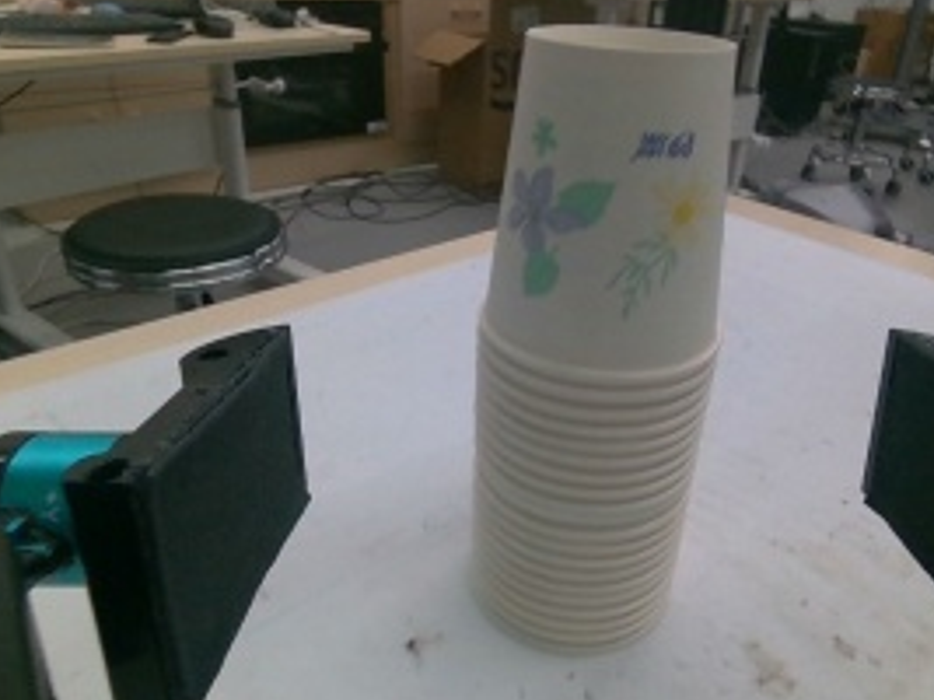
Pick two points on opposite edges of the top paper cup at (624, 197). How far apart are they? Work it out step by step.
Physical span ≈ 5.5 cm
Edge pixels: (506, 189), (722, 205)
Span in pixels = √((722 − 506)² + (205 − 189)²) = 217 px
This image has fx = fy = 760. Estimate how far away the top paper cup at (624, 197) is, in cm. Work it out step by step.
Distance = focal length × physical span ÷ span in pixels = 760 × 5.5 ÷ 217 = 19.3 cm
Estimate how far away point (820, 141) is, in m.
3.65
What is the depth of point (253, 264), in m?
1.12
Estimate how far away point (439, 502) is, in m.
0.31
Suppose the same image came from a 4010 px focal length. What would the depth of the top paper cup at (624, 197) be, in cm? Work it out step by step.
Distance = focal length × physical span ÷ span in pixels = 4010 × 5.5 ÷ 217 = 101.6 cm
